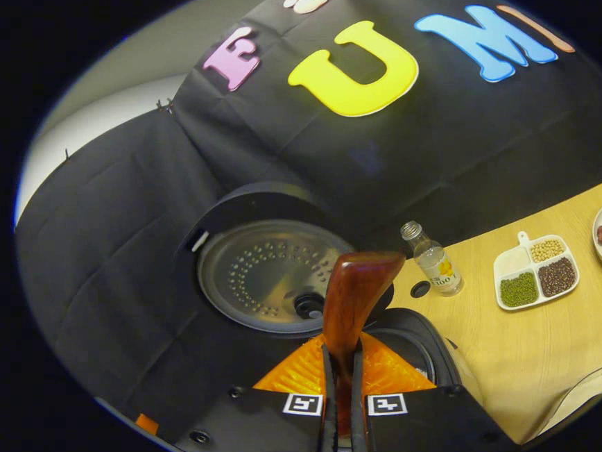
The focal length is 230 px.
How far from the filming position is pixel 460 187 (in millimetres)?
477

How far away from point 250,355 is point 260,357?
0.119 ft

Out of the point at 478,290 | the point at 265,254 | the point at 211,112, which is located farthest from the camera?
the point at 211,112

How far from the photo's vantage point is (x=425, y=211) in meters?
0.559

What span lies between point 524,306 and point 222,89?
117.9 centimetres

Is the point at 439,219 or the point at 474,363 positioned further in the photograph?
the point at 439,219

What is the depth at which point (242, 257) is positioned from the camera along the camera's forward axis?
21.5cm

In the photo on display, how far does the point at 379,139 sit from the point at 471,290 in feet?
1.595

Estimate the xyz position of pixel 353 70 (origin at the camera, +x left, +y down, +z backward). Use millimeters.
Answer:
(-113, -497, -463)

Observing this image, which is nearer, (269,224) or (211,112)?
(269,224)

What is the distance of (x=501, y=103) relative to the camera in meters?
0.299

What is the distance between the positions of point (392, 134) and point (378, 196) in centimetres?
21.0

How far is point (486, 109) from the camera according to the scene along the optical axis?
337 mm

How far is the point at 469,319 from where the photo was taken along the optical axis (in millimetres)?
291

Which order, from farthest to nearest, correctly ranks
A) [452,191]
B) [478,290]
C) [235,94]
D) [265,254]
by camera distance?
[235,94]
[452,191]
[478,290]
[265,254]

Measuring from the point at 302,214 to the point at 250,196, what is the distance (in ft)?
0.154

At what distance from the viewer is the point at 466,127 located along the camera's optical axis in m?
0.397

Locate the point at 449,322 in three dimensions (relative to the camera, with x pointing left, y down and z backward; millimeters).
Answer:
(-284, 217, -327)

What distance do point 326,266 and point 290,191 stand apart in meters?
0.095

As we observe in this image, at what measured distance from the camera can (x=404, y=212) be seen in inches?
23.38

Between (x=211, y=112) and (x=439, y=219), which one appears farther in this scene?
(x=211, y=112)

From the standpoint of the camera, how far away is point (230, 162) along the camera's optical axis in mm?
812

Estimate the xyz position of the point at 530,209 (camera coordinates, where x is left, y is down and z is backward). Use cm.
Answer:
(-63.3, -7.0, -36.8)
